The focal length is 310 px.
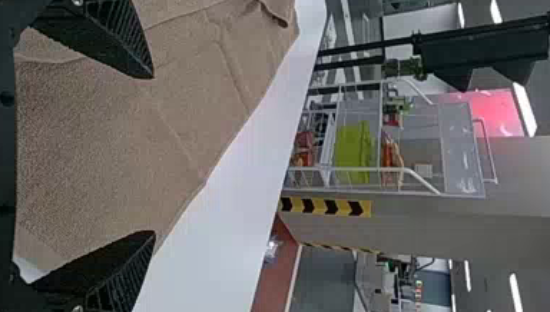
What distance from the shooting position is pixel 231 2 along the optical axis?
20.84 inches

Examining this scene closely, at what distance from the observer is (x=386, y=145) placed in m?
1.762

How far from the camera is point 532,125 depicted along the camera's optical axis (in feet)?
14.504

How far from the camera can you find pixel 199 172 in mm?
452

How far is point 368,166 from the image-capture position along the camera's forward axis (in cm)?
178.0

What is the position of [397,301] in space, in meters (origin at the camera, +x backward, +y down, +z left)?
(-9.596, 4.511, -3.797)

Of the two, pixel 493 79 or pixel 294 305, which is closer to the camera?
pixel 294 305

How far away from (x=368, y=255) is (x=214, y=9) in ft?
22.903

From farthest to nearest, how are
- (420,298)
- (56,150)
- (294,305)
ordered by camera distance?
(420,298)
(294,305)
(56,150)

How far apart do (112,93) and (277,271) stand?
8.587 feet

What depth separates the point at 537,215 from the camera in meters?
1.890

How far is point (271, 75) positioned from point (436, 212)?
74.92 inches

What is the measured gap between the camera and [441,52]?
2074 millimetres

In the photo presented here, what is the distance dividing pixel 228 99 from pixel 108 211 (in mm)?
272

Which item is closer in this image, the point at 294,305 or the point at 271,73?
the point at 271,73

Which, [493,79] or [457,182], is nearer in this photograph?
[457,182]

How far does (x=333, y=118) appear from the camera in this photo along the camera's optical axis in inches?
97.66

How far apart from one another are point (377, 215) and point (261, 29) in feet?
6.538

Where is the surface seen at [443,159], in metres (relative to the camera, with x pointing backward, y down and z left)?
(-1.853, 0.022, -1.011)

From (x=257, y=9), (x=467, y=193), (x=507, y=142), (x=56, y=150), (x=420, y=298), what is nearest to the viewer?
(x=56, y=150)

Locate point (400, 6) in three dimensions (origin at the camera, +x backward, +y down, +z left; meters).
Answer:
(-8.979, -4.383, -3.667)

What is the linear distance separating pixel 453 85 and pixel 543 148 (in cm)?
74.6

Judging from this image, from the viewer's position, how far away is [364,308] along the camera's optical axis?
7365 millimetres
